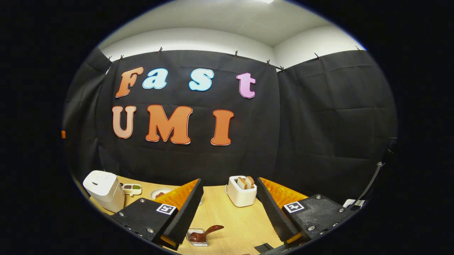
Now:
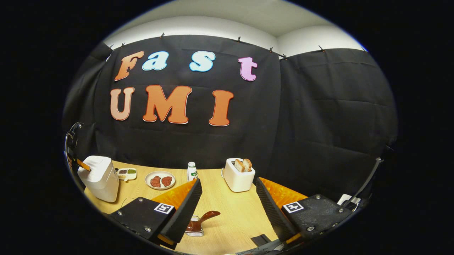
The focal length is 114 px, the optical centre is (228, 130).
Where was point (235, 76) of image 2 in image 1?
[234, 94]
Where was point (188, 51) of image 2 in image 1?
[187, 69]
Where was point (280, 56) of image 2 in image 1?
[277, 69]
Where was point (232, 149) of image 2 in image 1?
[235, 167]
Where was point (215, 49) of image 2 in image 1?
[213, 66]
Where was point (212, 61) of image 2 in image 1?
[211, 79]
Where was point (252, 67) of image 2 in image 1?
[251, 83]
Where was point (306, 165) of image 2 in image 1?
[308, 177]
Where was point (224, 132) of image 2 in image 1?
[226, 151]
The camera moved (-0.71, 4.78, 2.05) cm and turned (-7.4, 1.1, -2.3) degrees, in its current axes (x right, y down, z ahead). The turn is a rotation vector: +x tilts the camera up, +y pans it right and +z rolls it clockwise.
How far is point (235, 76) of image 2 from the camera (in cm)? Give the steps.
Same point in image 1: (234, 94)
Lens distortion: too large to triangulate
Depth ≈ 81.9 cm
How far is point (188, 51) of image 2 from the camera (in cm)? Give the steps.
Same point in image 1: (187, 69)
Lens distortion: too large to triangulate
Depth ≈ 66.2 cm
